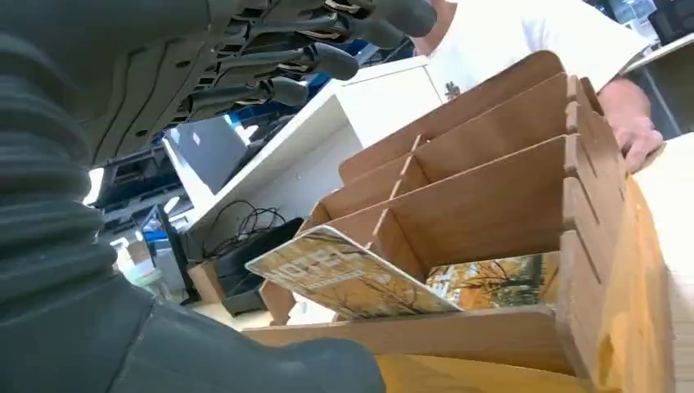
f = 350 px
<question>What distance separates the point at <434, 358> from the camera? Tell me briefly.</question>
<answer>The camera sees the point at <434, 358> at a depth of 0.110 m.</answer>
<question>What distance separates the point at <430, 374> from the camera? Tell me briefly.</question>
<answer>The camera sees the point at <430, 374> at a depth of 0.113 m.</answer>
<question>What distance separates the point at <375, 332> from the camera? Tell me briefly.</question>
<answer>The camera sees the point at <375, 332> at a depth of 0.124 m.</answer>
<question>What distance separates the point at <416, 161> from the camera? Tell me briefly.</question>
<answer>The camera sees the point at <416, 161> at a depth of 0.226 m.</answer>
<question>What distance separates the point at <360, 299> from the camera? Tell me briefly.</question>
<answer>The camera sees the point at <360, 299> at a depth of 0.120 m.</answer>
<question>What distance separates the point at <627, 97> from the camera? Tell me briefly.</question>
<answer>The camera sees the point at <627, 97> at a depth of 0.556 m.</answer>
